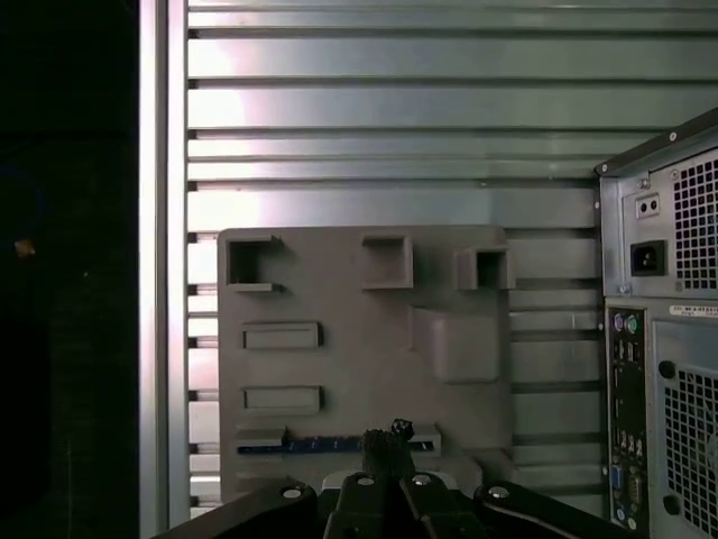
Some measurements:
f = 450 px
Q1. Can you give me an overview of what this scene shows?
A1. A robot gripper reaches in from the bottom over a grey holder plate that has several raised slots and holds a thin blue strip. The plate rests on a ridged metal surface, and the back of a computer case with ports and vent grilles stands on the right. The area on the far left is dark.

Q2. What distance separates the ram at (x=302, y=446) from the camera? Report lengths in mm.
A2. 311 millimetres

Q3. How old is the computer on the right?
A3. I can't tell the computer's age from the photo.

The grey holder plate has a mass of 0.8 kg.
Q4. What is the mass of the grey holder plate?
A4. The grey holder plate has a mass of 0.8 kg.

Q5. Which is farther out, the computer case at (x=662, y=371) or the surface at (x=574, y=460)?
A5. The surface at (x=574, y=460)

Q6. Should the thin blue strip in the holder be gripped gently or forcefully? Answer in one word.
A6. Gently

